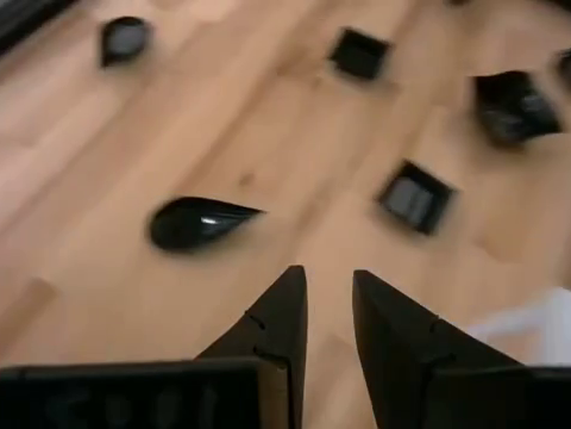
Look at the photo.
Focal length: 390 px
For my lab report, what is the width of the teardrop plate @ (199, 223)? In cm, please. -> 4.1 cm
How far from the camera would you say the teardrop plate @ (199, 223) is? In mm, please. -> 316 mm
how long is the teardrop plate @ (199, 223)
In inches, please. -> 3.0 in
